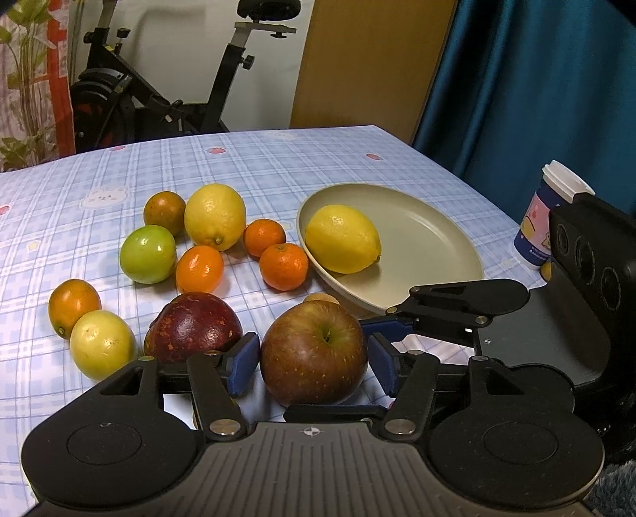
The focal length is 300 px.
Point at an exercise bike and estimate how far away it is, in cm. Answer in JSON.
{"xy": [143, 88], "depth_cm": 78.3}
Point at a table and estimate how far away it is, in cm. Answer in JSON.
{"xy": [278, 159], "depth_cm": 40.4}
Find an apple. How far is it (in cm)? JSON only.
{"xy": [314, 351], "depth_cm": 12.8}
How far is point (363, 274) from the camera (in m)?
0.260
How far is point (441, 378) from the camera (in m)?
0.090
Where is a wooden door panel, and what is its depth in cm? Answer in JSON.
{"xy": [370, 59], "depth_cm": 52.5}
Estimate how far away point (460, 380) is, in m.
0.087
